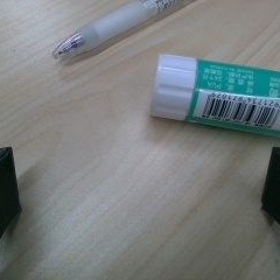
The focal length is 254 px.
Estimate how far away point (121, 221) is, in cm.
9.2
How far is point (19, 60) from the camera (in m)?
0.127
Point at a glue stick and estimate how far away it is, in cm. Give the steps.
Location: (263, 102)
Edges: (255, 132), (264, 68)
Span in pixels = sqrt((264 - 255)^2 + (132 - 68)^2) = 65 px
Real span ≈ 2.4 cm
Distance = focal length * real span / span in pixels = 254 * 2.4 / 65 = 9.4 cm
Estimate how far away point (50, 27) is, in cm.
13.8
